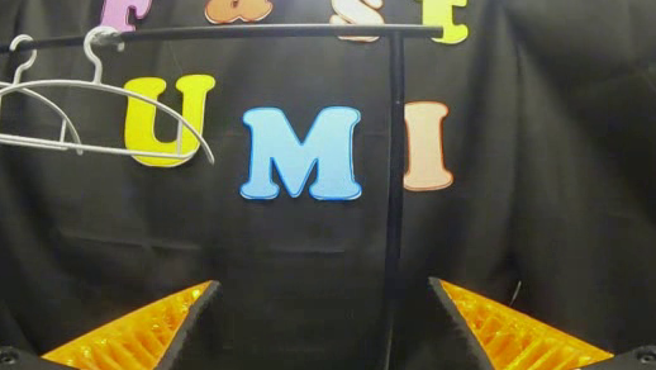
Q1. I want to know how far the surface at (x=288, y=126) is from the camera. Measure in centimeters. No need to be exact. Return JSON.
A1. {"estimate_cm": 111}

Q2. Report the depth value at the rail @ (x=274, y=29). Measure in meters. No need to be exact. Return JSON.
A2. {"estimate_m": 0.45}

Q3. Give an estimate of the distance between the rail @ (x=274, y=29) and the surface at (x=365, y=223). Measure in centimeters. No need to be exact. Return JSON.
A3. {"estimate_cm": 75}

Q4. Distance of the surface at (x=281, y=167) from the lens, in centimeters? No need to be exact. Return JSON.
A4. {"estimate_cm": 109}

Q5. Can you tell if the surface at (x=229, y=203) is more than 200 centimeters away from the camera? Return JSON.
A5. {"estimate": false}

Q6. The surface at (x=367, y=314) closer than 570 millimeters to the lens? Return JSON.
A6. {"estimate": false}

